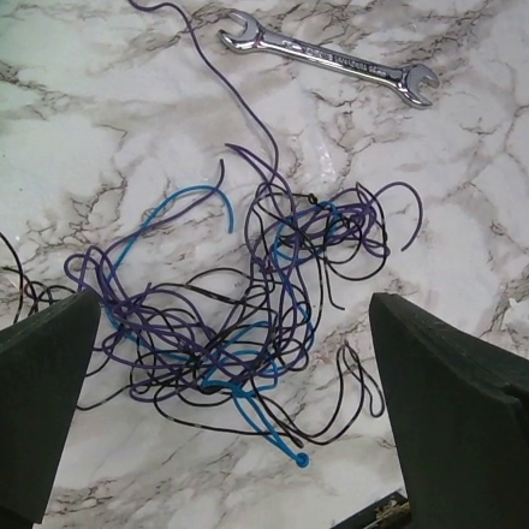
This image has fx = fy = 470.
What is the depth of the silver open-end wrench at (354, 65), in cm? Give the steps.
Actual span ≈ 12.4 cm
Opposite edges: (241, 31), (420, 86)
Span in pixels = √((420 - 241)² + (86 - 31)²) = 187 px
Distance from the camera = focal length × actual span / span in pixels = 470 × 12.4 / 187 = 31.2 cm
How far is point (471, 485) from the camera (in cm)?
8.1
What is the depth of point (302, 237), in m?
0.280
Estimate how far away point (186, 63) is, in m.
0.273
